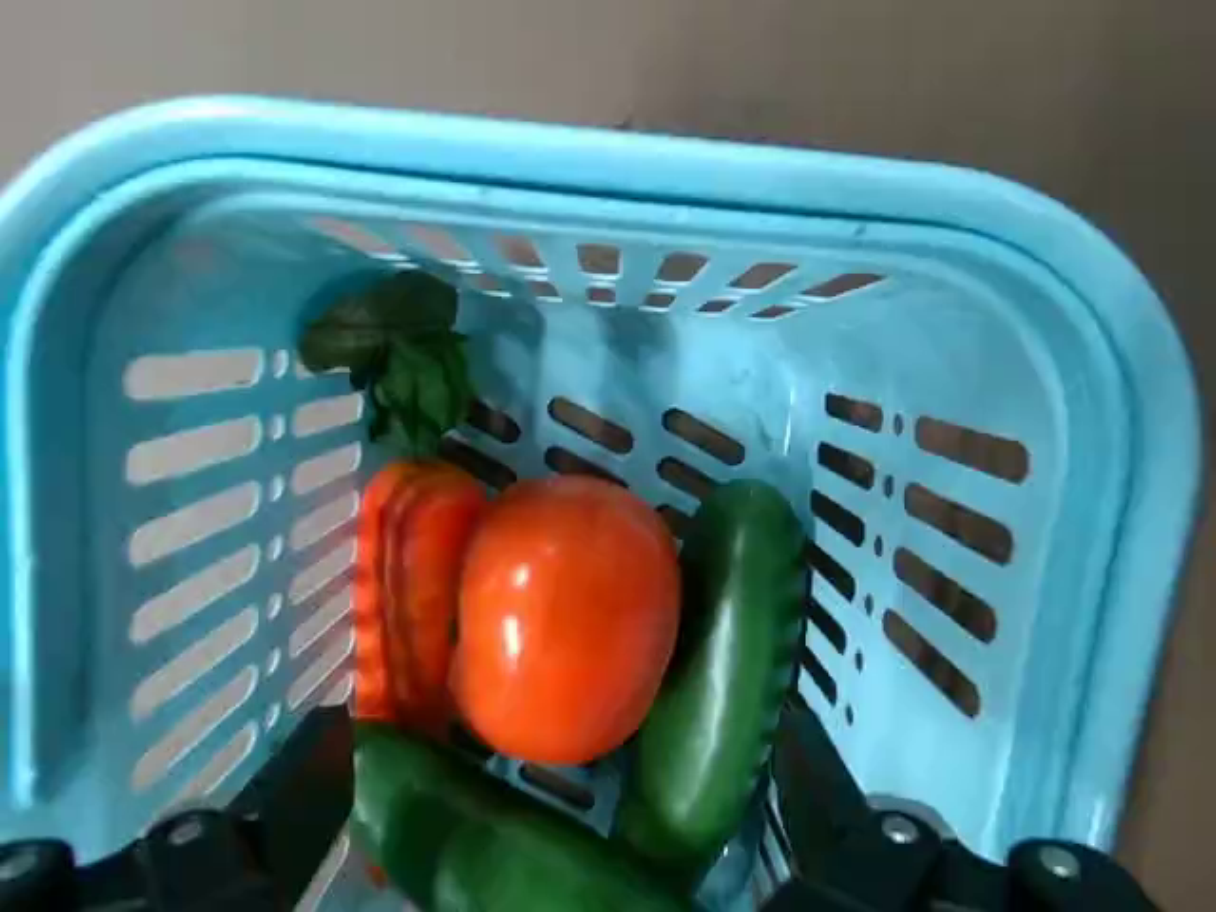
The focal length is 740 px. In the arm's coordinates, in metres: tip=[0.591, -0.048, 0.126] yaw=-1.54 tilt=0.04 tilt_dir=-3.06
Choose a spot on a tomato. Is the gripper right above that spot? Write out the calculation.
Tomato: at (572, 574)
Where the gripper would land: (580, 624)
Offset right in the picture ≈ -0.003 m
Offset up in the picture ≈ 0.014 m
Picture right, in the arm's axes = (cos(yaw), sin(yaw)) = (cos(-1.54), sin(-1.54)) = (0.031, -1.000)
Picture up, in the arm's axes = (-sin(yaw), cos(yaw)) = (1.000, 0.031)
Move = offset right × picture right + offset up × picture up = -0.003 × (0.031, -1.000) + 0.014 × (1.000, 0.031) = (0.014, 0.003) m
Target = tip + move = (0.591, -0.048) + (0.014, 0.003) = (0.605, -0.045) m
Length of the move = √(0.014² + 0.003²) = 0.014 m
Lined up (within 0.02 m)? 0.014 < 0.02, so yes
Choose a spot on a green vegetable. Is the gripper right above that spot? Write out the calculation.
Green vegetable: at (703, 745)
Where the gripper would land: (580, 624)
Offset right in the picture ≈ 0.038 m
Offset up in the picture ≈ -0.052 m
Picture right, in the arm's axes = (cos(yaw), sin(yaw)) = (cos(-1.54), sin(-1.54)) = (0.031, -1.000)
Picture up, in the arm's axes = (-sin(yaw), cos(yaw)) = (1.000, 0.031)
Move = offset right × picture right + offset up × picture up = 0.038 × (0.031, -1.000) + (-0.052) × (1.000, 0.031) = (-0.051, -0.040) m
Target = tip + move = (0.591, -0.048) + (-0.051, -0.040) = (0.540, -0.088) m
Length of the move = √((-0.051)² + (-0.040)²) = 0.065 m
Lined up (within 0.02 m)? 0.065 ≥ 0.02, so no
